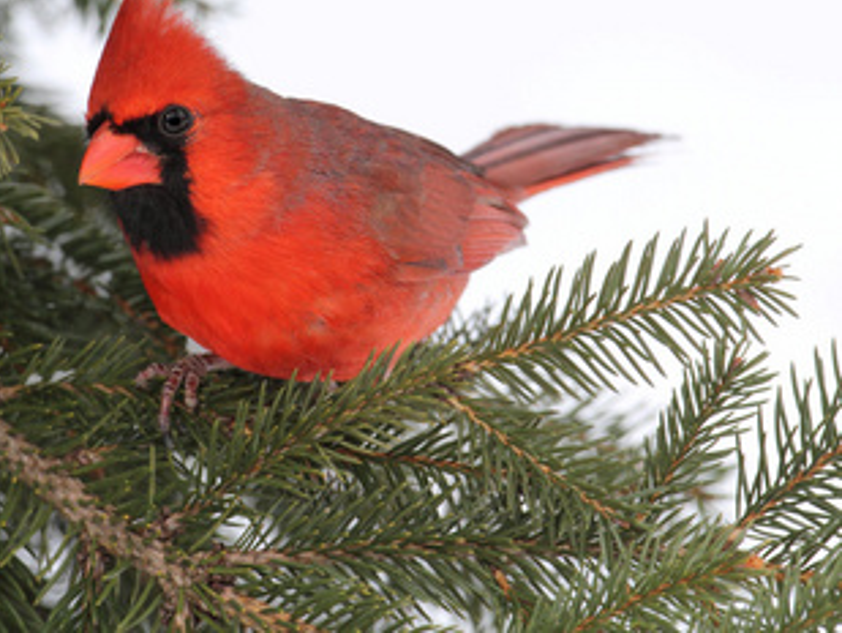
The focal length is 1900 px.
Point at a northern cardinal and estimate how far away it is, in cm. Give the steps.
Location: (298, 203)
Opposite edges: (91, 143), (521, 241)
Size in pixels = √((521 − 91)² + (241 − 143)²) = 441 px
Physical size ≈ 11.3 cm
Depth = focal length × physical size / size in pixels = 1900 × 11.3 / 441 = 48.7 cm
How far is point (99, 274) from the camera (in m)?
0.523
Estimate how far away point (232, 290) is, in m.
0.478
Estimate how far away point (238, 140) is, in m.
0.490
